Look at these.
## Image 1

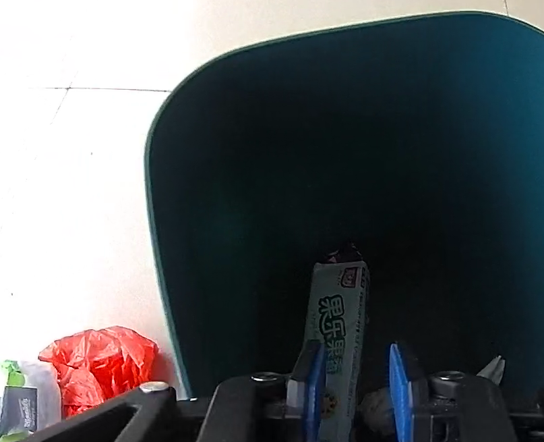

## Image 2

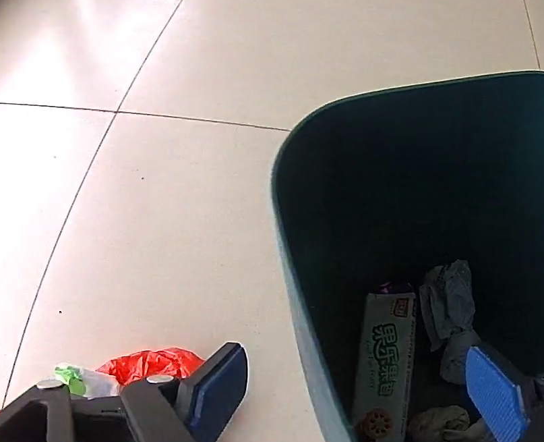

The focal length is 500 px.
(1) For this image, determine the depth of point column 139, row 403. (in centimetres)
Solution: 9.4 cm
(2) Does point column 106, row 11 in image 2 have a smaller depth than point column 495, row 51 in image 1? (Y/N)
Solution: N
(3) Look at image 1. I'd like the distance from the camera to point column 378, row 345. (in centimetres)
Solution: 42.1 cm
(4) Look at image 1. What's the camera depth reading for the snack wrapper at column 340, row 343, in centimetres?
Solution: 39.6 cm
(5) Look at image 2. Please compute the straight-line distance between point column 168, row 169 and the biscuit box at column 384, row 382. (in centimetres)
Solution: 35.8 cm
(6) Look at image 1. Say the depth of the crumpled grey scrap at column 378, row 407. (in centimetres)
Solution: 38.3 cm
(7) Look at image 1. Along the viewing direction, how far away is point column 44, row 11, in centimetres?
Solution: 73.6 cm
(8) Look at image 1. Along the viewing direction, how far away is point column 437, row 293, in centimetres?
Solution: 43.7 cm
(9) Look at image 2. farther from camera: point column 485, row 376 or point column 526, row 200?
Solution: point column 526, row 200
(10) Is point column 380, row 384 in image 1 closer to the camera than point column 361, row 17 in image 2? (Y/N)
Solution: Y
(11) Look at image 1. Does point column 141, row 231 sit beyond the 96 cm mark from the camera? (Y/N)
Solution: N
